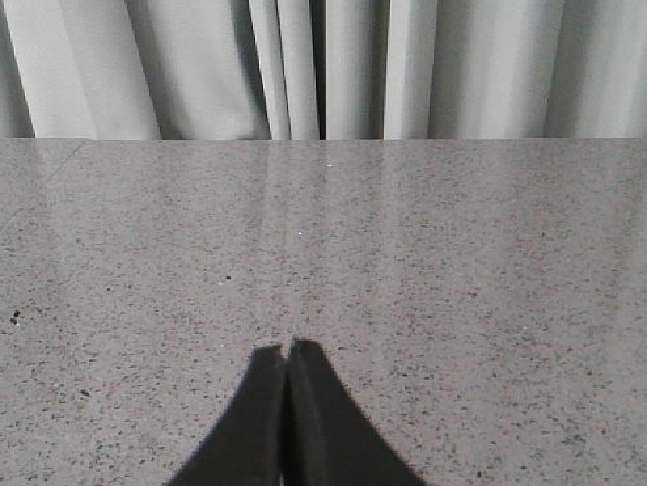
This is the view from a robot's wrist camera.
Q: Hey, which is nearer the camera, pixel 360,248 or pixel 245,118? Tell me briefly.
A: The closer one is pixel 360,248.
Q: Would you say pixel 258,260 or pixel 314,81 is farther from the camera? Tell me briefly.
A: Pixel 314,81 is farther.
Q: Find the distance between pixel 431,415 and the camera. Measure in m. Tell me briefly.
A: It's 0.316 metres away.
Q: What's the difference between how far pixel 75,212 is and how far pixel 252,398 is from the camera in m? Tell me briefly.
A: About 0.407 metres further away.
Q: Say how far pixel 75,212 is from pixel 252,398. Measure in m. Tell me briefly.
A: The distance is about 0.450 metres.
